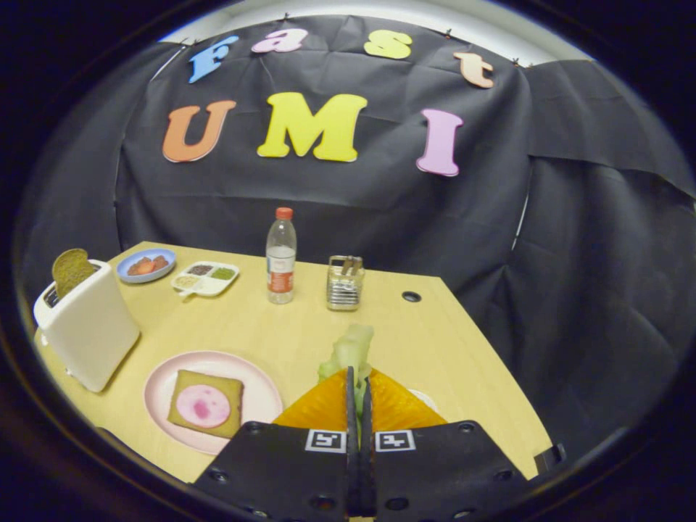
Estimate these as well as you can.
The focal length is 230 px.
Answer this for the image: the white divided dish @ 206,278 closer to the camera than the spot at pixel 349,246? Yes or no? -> yes
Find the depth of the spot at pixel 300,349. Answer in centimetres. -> about 39.2 cm
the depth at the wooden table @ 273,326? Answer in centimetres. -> about 44.0 cm
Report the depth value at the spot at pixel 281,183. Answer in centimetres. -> about 75.6 cm
